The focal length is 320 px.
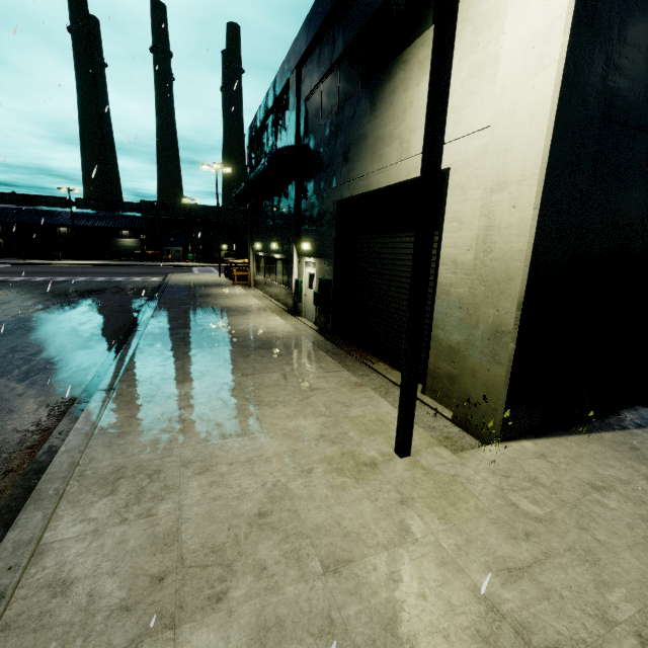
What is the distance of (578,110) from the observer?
4262 millimetres

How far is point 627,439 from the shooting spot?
5.39 m

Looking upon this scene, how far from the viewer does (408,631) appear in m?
2.55

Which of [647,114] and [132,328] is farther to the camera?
[132,328]

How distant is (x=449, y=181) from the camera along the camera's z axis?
605 cm

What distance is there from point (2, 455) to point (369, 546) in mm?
5516

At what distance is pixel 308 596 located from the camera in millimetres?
2779

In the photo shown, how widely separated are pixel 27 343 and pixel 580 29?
14.4 m

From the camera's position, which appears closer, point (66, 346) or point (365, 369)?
point (365, 369)

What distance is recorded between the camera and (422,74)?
21.5ft

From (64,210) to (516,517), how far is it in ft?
248

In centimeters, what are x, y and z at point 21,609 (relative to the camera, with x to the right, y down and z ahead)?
(-243, 230, 261)

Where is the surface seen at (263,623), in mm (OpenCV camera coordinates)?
(-478, 2375, 2572)

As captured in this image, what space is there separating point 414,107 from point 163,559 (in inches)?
334

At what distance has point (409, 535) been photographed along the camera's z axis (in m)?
3.42

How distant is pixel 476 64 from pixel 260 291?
18.7m

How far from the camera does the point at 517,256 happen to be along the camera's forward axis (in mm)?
4645

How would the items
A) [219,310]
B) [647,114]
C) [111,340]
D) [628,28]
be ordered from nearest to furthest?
[628,28], [647,114], [111,340], [219,310]

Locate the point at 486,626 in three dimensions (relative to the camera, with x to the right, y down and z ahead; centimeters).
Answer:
(131, 243, 261)

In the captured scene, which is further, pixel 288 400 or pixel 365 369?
pixel 365 369

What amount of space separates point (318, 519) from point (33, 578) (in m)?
2.59

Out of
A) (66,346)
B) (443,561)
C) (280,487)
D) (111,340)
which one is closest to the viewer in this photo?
(443,561)

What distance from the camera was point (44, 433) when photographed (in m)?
5.43
